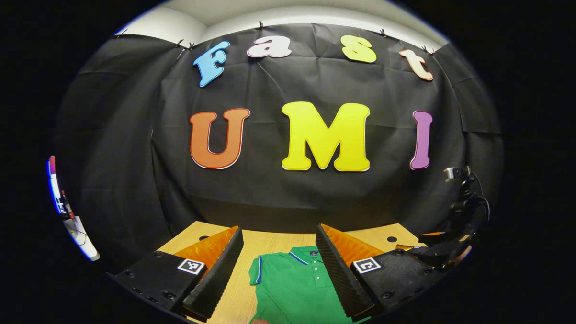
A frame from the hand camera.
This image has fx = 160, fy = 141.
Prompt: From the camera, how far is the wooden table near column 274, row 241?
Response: 523 millimeters or so.

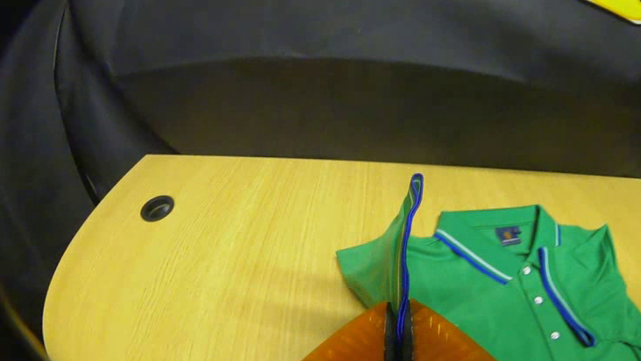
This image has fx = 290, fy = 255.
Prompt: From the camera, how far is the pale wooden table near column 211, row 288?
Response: 237 millimeters or so.

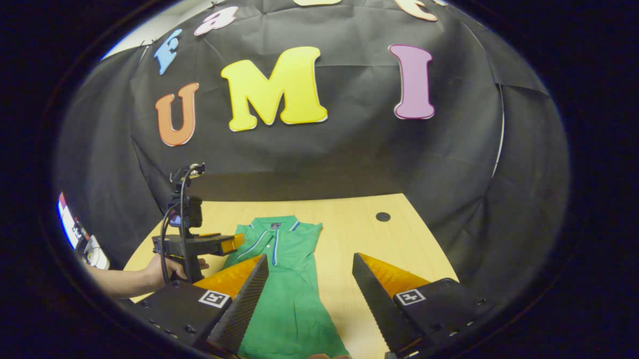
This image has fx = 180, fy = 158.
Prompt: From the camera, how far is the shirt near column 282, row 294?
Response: 315 millimeters or so.

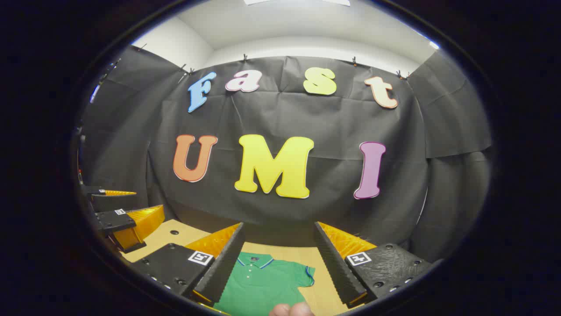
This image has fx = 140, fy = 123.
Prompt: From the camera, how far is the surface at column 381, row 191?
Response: 576 millimeters or so.

